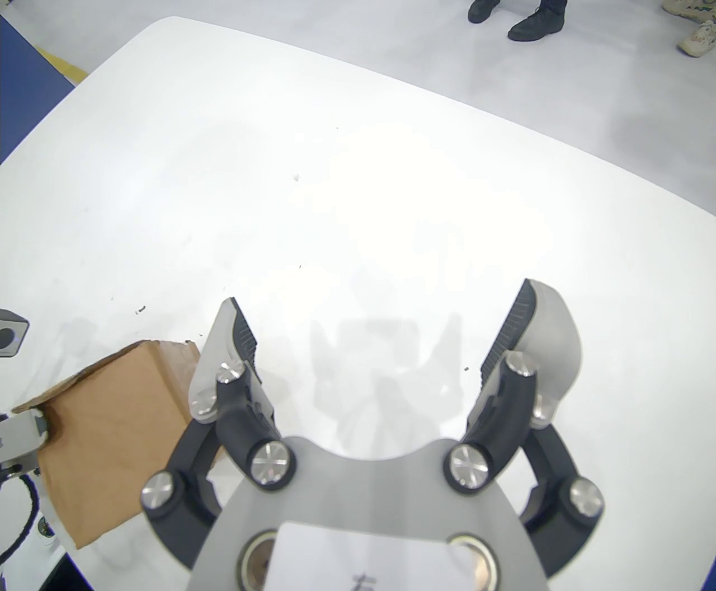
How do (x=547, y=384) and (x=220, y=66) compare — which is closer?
(x=547, y=384)

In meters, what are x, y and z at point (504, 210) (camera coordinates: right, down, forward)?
(0.136, -0.069, 0.255)

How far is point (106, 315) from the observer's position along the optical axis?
26.4 cm

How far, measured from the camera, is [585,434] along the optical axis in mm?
189

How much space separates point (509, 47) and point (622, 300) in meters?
1.652

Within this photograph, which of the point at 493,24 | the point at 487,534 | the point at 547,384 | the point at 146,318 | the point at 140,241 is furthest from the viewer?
the point at 493,24

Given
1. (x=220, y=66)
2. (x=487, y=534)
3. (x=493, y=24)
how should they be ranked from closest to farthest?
(x=487, y=534), (x=220, y=66), (x=493, y=24)

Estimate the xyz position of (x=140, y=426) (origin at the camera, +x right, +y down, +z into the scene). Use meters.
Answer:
(-0.107, 0.069, 0.121)

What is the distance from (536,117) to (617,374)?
1294 millimetres

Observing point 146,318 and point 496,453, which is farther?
point 146,318

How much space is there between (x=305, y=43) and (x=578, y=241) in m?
1.858

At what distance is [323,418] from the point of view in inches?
8.37

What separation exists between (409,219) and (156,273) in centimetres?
26.9

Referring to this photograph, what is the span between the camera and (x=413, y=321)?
0.756 ft

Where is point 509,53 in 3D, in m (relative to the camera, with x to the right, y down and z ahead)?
(0.711, -1.117, 1.243)

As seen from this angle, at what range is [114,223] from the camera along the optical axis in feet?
0.994

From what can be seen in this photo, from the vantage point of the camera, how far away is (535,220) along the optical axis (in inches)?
9.77

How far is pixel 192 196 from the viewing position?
0.993 ft

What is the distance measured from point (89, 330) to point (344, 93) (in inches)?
15.68

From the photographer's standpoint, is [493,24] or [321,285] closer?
[321,285]

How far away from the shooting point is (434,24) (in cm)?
137.5

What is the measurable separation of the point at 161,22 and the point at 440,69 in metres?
1.219

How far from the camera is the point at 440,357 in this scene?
0.717 feet
